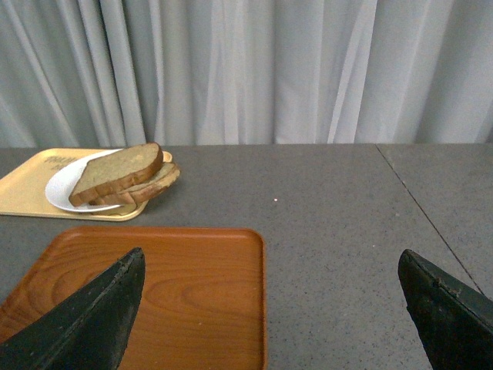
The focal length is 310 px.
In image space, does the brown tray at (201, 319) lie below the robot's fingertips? yes
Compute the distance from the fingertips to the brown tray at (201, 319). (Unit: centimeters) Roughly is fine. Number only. 28
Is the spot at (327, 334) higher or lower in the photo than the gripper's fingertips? lower
